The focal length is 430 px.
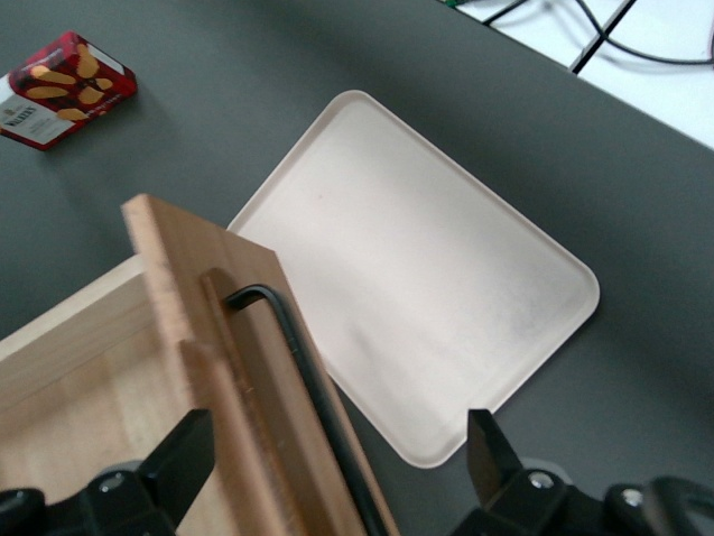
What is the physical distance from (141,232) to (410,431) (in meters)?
0.351

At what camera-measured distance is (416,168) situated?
0.500 m

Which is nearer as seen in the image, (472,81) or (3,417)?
(3,417)

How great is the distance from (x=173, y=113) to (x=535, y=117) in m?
0.499

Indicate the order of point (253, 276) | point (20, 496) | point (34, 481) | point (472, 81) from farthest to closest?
point (472, 81) → point (34, 481) → point (253, 276) → point (20, 496)

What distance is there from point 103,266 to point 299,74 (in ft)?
1.312

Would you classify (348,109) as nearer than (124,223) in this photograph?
Yes

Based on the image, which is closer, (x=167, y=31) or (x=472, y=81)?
(x=472, y=81)

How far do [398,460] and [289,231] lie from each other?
295 mm

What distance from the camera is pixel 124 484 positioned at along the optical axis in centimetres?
9.7

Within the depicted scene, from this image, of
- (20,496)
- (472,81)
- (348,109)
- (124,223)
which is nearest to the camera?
(20,496)

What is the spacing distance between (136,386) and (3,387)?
107 mm

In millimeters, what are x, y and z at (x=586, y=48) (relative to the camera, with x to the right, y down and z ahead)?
(261, -249, 483)

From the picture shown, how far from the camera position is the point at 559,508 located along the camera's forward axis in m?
0.088

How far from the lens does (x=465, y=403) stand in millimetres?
446

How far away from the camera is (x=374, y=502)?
0.192 meters

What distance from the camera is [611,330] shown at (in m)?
0.412

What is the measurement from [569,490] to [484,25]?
539mm

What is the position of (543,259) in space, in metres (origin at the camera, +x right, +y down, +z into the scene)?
(0.191, -0.009, 0.440)

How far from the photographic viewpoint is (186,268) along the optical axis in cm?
22.8

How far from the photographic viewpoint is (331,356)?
1.649 ft

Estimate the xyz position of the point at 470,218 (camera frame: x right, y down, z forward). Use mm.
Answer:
(124, -55, 471)

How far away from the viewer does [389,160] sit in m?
0.512
